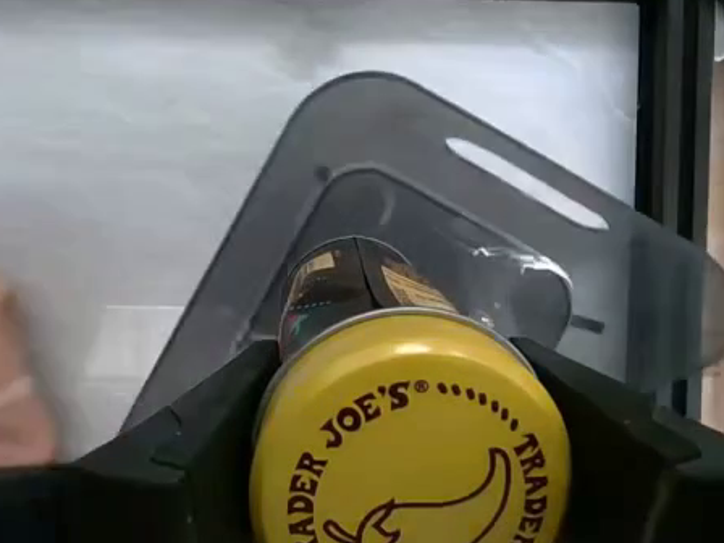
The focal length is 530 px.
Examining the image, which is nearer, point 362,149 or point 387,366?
point 387,366

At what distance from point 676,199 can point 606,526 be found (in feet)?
0.60

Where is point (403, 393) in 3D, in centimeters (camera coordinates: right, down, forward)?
(0.5, 1.6, 6.9)

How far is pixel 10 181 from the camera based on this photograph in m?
0.22

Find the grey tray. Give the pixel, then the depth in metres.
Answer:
[356,172], 0.222 metres

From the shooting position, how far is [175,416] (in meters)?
0.07

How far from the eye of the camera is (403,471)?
6.9 cm

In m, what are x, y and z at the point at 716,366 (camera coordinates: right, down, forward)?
(0.155, 0.041, 0.230)

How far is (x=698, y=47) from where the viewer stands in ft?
0.70

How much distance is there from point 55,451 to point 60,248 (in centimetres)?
8.4

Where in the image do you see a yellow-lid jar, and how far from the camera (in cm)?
(411, 440), 6.9 cm

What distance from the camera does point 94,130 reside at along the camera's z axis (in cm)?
21.8

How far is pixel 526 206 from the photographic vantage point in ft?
0.73

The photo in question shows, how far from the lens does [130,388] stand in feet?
0.73

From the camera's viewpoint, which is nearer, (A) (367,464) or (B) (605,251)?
(A) (367,464)

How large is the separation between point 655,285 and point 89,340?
240 millimetres

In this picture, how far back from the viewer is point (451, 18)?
0.23m

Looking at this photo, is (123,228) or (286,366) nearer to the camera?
(286,366)

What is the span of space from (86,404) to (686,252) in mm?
260
